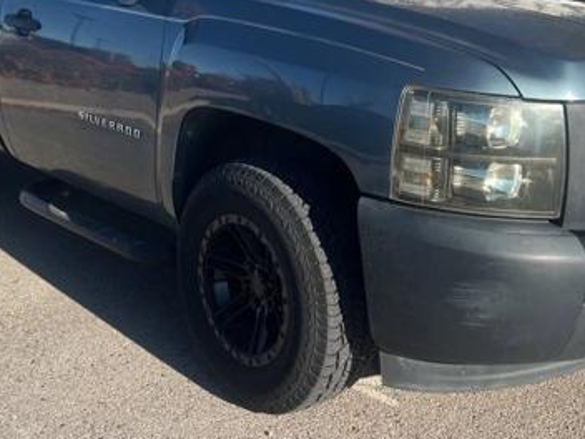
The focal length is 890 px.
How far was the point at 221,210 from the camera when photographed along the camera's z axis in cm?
301

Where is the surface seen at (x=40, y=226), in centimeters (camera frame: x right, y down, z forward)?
(-148, 4, 521)

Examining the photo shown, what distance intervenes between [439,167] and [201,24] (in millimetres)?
1091

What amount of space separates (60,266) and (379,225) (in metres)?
2.53

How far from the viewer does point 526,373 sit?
8.68 ft

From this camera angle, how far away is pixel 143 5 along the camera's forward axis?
3.30 m

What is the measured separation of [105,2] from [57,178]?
1082mm

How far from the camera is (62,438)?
3.05 metres

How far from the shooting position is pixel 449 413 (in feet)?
10.7

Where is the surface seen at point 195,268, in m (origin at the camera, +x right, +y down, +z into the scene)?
(-0.35, 0.18, 3.23)

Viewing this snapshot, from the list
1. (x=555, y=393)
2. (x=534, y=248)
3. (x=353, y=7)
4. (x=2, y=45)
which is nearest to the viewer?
(x=534, y=248)

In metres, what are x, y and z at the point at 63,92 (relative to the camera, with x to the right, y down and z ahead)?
(-0.96, -0.53, 3.69)

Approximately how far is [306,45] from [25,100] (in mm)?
1795

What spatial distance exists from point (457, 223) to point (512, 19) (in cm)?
81

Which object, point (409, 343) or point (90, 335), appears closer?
point (409, 343)

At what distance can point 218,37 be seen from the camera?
2967 millimetres

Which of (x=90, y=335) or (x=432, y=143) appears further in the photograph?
(x=90, y=335)

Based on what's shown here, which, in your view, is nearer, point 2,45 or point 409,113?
point 409,113

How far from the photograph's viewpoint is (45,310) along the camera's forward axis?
405 centimetres

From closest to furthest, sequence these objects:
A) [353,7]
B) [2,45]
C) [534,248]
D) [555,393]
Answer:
1. [534,248]
2. [353,7]
3. [555,393]
4. [2,45]

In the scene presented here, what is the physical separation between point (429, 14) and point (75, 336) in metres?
2.04

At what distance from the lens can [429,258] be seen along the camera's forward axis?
95.2 inches

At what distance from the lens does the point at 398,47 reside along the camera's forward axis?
8.23 feet
